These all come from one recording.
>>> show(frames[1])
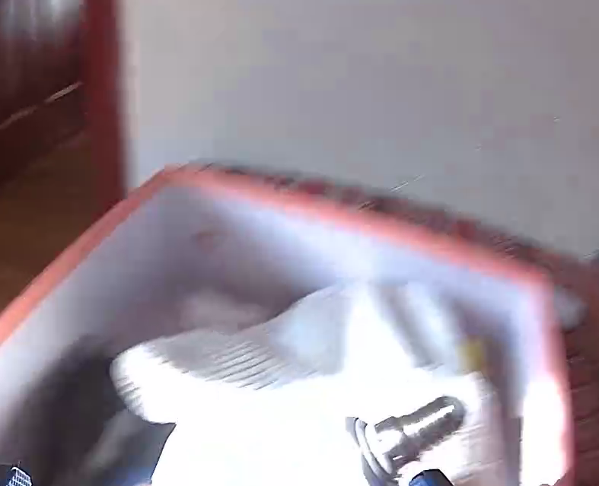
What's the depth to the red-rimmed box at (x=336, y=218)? 331 mm
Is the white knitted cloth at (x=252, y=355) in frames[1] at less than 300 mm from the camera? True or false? true
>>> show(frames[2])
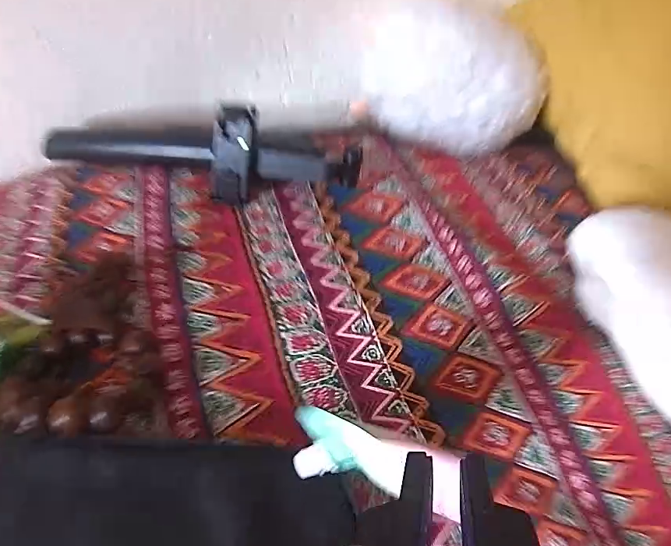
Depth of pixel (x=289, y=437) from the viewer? 255 mm
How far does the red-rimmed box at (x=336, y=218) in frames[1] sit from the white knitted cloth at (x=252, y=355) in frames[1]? 124 mm
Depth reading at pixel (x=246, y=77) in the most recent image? 471 mm
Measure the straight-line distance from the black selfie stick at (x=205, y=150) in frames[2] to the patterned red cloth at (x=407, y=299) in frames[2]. 211 mm
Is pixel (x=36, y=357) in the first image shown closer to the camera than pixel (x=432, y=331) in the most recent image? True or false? true
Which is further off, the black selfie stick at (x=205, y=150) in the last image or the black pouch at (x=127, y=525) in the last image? the black selfie stick
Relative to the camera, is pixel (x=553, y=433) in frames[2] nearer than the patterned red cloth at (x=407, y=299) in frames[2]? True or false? true
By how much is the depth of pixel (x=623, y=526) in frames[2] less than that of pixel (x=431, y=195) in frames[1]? 505 mm
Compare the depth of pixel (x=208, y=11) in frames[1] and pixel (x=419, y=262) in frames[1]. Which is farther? pixel (x=208, y=11) in frames[1]
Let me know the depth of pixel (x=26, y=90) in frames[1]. 1459 mm
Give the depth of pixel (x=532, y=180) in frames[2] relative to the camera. 465 mm
